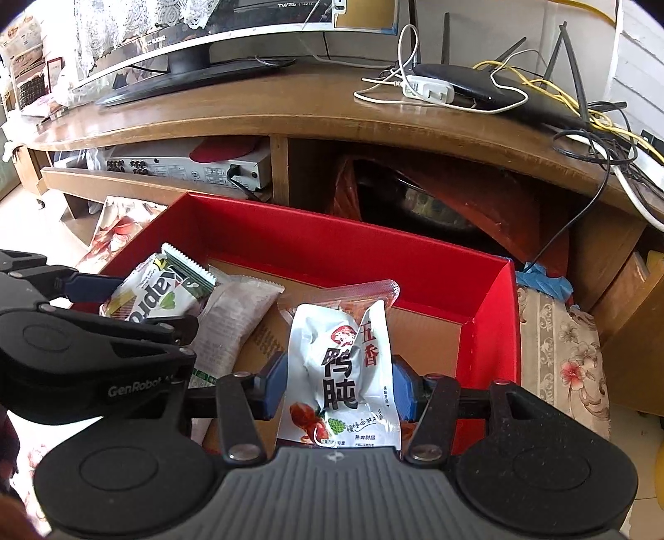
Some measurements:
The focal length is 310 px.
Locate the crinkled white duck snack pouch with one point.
(342,370)
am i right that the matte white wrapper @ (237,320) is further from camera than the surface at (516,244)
No
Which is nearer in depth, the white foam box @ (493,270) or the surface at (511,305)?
No white foam box in this image
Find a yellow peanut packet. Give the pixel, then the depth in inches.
Not found
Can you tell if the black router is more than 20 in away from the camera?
No
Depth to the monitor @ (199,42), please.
About 14.2 in
